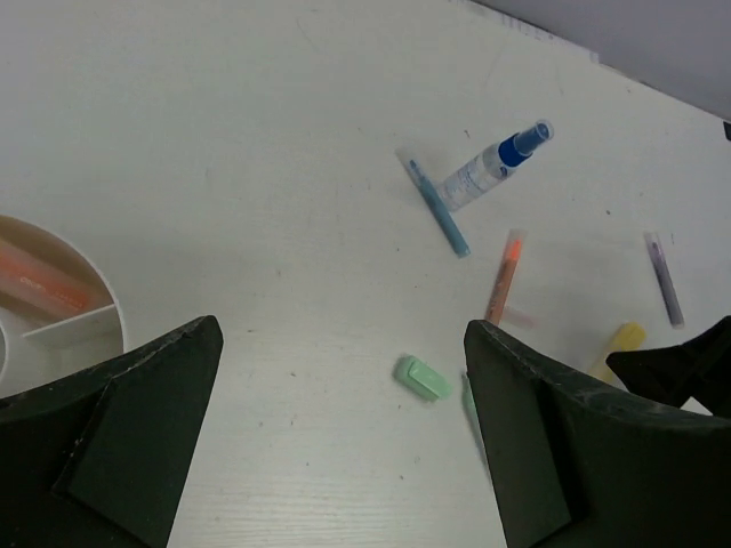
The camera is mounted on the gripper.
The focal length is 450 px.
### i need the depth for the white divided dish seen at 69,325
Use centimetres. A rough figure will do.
approx. 22 centimetres

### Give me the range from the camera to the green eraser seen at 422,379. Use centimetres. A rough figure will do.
approx. 37 centimetres

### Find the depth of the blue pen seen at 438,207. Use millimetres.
approx. 430 millimetres

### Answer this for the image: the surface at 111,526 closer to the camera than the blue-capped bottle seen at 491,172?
yes

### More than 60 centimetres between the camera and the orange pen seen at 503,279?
no

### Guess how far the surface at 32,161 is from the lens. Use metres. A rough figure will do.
approx. 0.31 metres

